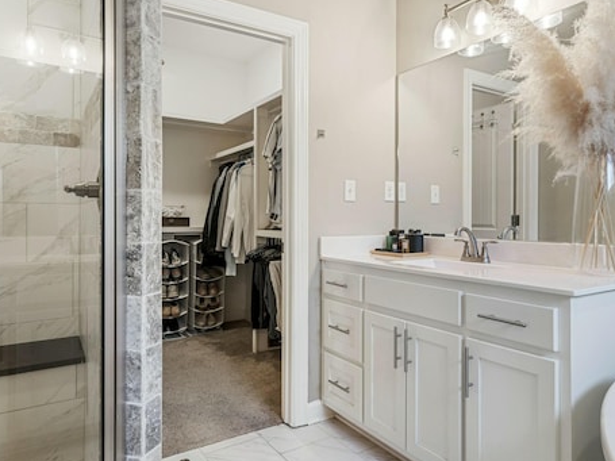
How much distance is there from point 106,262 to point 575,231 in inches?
69.7

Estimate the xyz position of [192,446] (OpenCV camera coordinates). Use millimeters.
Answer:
(-552, 1046, 2038)

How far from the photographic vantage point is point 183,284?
3.99 m

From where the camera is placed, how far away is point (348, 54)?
2.35 metres

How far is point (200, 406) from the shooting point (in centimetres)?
245

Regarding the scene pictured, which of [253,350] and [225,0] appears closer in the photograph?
[225,0]

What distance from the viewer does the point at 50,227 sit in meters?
1.67

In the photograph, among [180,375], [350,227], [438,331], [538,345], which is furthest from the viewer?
[180,375]

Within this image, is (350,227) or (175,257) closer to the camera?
(350,227)

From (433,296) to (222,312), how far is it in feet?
9.59

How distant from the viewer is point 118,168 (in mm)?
1286

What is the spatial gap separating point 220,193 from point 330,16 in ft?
6.83

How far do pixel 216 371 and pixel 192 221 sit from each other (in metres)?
1.86

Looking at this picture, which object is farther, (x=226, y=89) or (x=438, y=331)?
(x=226, y=89)

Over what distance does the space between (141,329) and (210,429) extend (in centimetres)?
116

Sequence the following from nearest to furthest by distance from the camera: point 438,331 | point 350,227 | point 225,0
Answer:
point 438,331, point 225,0, point 350,227

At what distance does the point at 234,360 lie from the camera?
3.21 metres

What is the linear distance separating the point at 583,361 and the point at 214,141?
157 inches

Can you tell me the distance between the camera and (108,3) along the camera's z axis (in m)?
1.25

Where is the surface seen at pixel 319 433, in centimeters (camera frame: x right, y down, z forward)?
(7, 104, 213)

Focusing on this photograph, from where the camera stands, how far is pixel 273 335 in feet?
10.2

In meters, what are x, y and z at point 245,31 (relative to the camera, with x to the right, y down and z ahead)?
(-0.32, -1.03, 2.08)

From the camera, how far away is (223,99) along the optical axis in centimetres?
417
